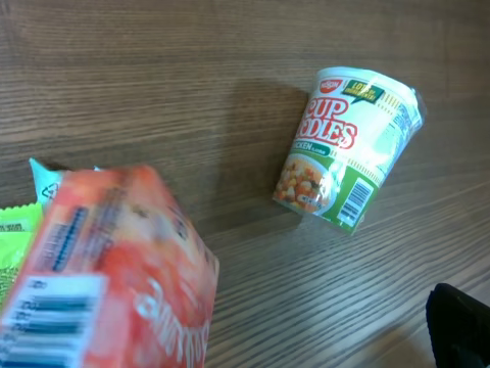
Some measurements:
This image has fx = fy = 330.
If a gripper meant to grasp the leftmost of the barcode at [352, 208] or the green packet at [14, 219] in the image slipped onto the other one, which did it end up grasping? the barcode
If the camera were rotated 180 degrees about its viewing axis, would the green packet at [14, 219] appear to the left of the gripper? no
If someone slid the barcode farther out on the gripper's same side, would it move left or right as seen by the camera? right
